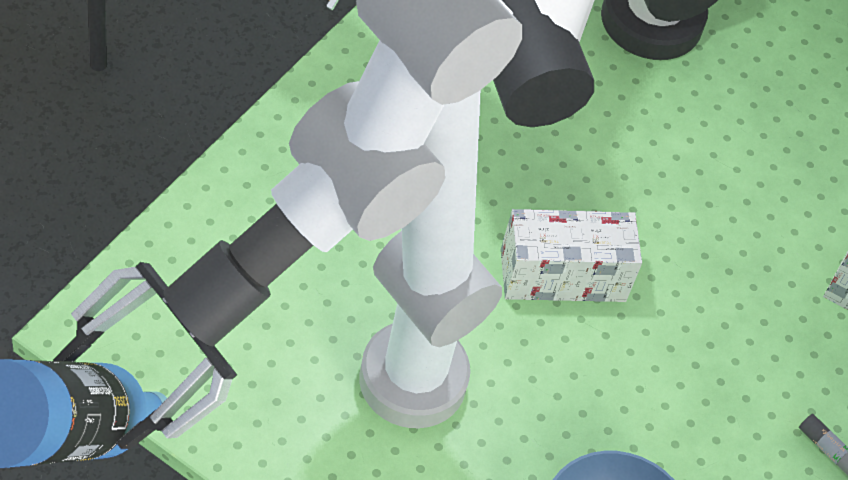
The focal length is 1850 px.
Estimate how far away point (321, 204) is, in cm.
138.0
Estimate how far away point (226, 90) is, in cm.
299.5
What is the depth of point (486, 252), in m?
1.96
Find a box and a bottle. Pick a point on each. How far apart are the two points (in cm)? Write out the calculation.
Box: at (570, 255), depth ≈ 187.4 cm
Bottle: at (67, 410), depth ≈ 131.7 cm
Difference across the image ≈ 41.7 cm
Depth difference = 187.4 - 131.7 = 55.7 cm
Total distance = √(difference across the image² + depth difference²) = √(41.7² + 55.7²) = 69.6 cm
